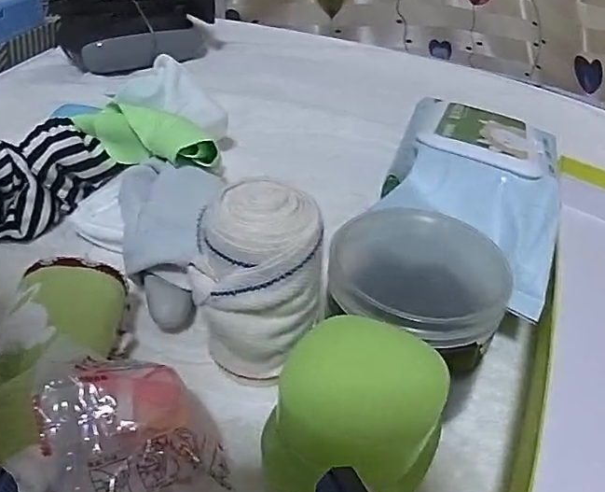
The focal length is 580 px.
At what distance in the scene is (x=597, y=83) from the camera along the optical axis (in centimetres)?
66.0

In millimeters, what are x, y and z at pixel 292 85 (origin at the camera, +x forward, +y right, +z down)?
(499, -4, -142)

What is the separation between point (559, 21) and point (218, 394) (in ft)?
2.267

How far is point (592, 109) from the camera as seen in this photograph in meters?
0.534

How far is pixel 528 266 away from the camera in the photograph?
23.9cm

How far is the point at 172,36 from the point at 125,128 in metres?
0.270

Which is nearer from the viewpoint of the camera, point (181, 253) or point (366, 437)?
point (366, 437)

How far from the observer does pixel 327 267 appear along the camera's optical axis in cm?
20.4

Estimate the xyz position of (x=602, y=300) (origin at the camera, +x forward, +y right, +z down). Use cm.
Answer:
(28.8, 16.9, 2.3)

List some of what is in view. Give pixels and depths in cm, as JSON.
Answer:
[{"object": "lidded dark container", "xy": [422, 276], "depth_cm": 20.1}, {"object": "crinkly plastic packet", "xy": [129, 435], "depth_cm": 16.3}, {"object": "green jar", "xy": [352, 407], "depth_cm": 15.1}]

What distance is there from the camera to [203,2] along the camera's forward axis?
54.4 cm

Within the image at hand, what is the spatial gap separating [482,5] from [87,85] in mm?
521

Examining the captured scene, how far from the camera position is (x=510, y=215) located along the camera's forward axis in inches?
9.68

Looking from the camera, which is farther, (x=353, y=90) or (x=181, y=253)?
(x=353, y=90)

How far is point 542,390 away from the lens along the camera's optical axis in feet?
0.656

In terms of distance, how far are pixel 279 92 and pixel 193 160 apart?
0.236 metres

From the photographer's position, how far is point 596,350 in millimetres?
256

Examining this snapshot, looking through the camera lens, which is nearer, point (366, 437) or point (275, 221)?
point (366, 437)
